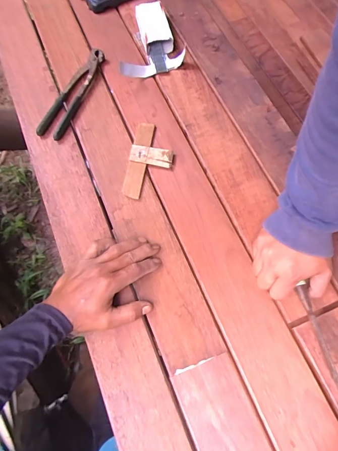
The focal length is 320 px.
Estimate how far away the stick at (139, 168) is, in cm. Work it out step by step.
Endpoints: (146, 123), (129, 198)
Actual size ≈ 13.4 cm
Size in pixels = √((146 - 129)² + (198 - 123)²) = 77 px
Distance = focal length · actual size / size in pixels = 320 · 13.4 / 77 = 55.7 cm
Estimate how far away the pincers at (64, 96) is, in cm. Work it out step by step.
Endpoints: (100, 49), (42, 136)
Actual size ≈ 20.3 cm
Size in pixels = √((100 - 42)² + (136 - 49)²) = 105 px
Distance = focal length · actual size / size in pixels = 320 · 20.3 / 105 = 61.9 cm
